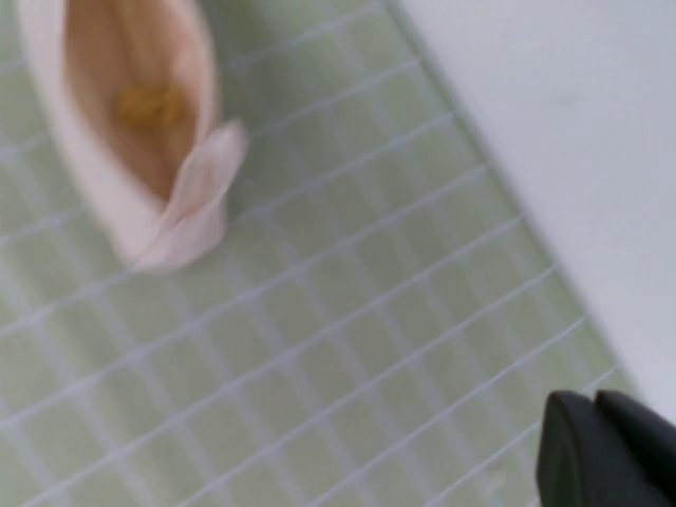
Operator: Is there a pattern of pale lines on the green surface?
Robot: Yes, a grid of pale lines.
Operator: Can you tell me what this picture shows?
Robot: A blurry view of a green surface with a pale checked pattern, with an open pinkish pouch-like container holding something yellowish-brown at the upper left, a plain white area at the upper right and a dark gripper part at the lower right.
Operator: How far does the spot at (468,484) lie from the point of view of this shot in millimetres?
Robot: In camera coordinates, the spot at (468,484) has a depth of 467 millimeters.
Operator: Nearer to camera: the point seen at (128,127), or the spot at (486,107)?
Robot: When the point seen at (128,127) and the spot at (486,107) are compared by distance to the camera, the closer is the point seen at (128,127).
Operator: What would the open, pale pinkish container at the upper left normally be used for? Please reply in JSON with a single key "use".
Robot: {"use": "holding small items"}
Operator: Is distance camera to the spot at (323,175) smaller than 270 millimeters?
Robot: no
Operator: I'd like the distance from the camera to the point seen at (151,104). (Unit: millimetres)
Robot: The distance from the camera to the point seen at (151,104) is 400 millimeters.
